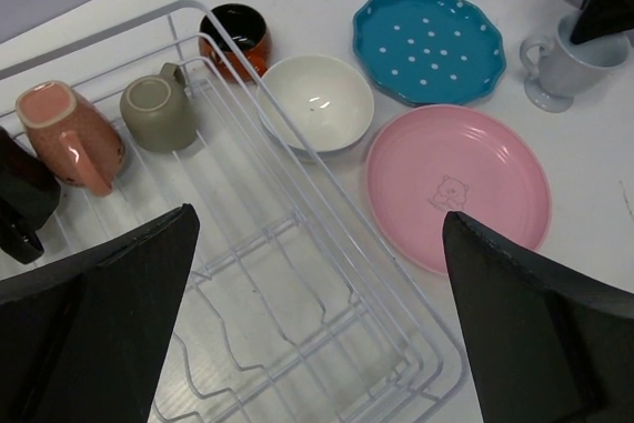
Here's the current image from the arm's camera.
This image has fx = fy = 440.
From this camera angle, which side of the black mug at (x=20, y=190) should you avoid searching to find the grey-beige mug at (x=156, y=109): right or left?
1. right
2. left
2.
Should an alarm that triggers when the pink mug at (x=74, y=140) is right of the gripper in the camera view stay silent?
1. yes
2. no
1.
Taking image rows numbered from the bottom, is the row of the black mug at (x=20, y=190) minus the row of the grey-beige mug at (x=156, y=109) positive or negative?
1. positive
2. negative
2.
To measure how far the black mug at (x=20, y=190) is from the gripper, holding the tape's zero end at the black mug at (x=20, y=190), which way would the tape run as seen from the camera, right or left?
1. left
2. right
2.
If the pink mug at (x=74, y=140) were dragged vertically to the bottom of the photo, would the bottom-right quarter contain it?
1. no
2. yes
1.
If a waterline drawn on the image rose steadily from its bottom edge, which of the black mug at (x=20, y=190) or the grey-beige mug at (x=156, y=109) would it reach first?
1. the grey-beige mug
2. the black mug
2.
